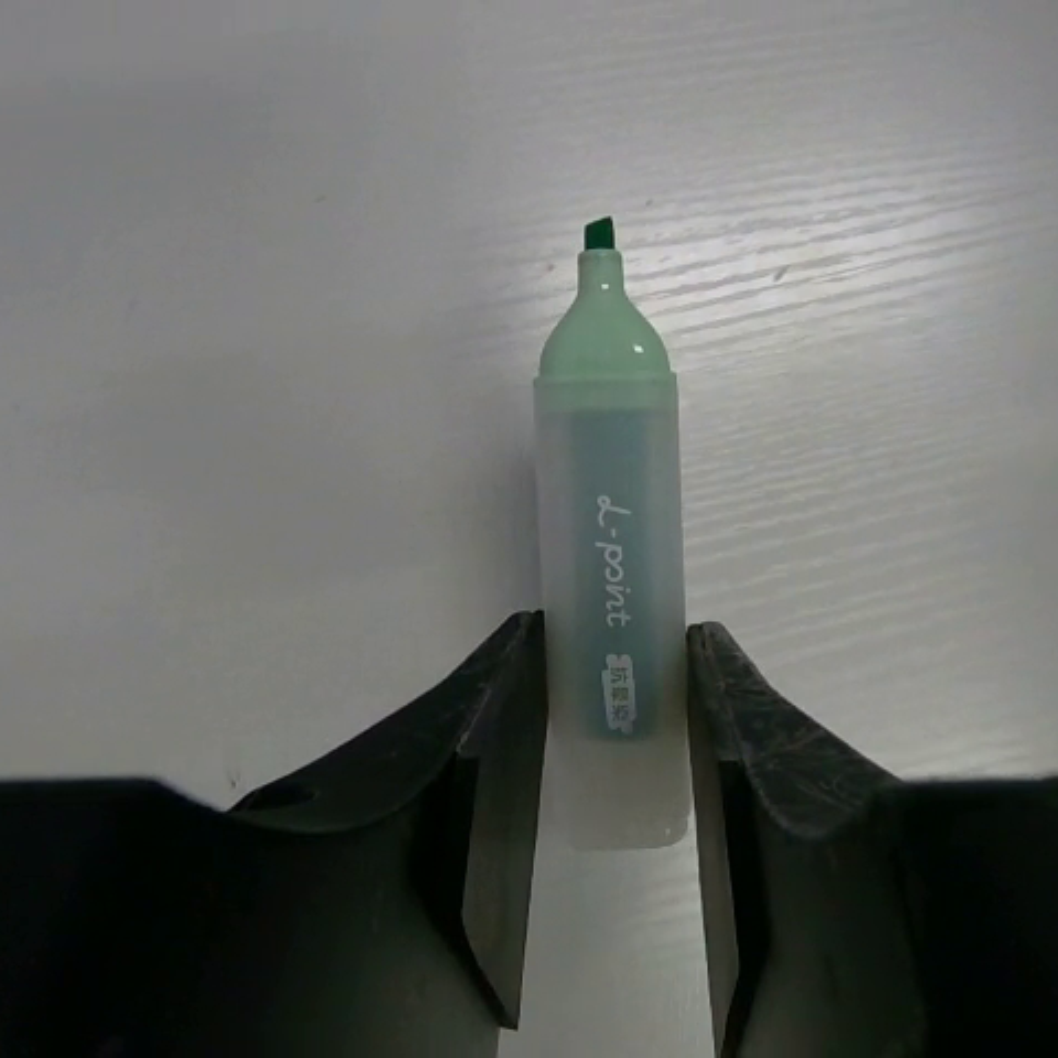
Give your best guess for how wide the pale green marker @ (605, 391) is. Give it in mm. Reply in plain English.
Close to 23 millimeters.
Along its longest axis, how long is the pale green marker @ (605, 391)? Give it in mm. Reply in plain English.
It comes to about 104 millimeters.
The pale green marker @ (605, 391) — depth? Give it in mm. Reply in plain English.
I'd estimate 138 millimeters.
